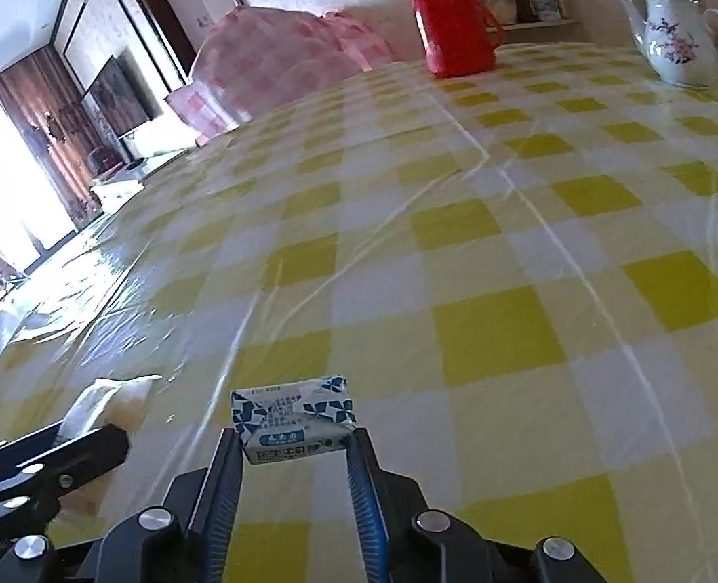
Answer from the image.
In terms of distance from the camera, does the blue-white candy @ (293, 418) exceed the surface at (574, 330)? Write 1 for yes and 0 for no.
0
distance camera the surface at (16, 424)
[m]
0.244
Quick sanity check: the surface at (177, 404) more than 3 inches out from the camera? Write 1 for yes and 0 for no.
1
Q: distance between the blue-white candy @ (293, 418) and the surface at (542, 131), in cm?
39.1
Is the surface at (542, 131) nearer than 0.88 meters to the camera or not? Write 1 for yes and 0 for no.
1
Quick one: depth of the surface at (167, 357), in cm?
25.4
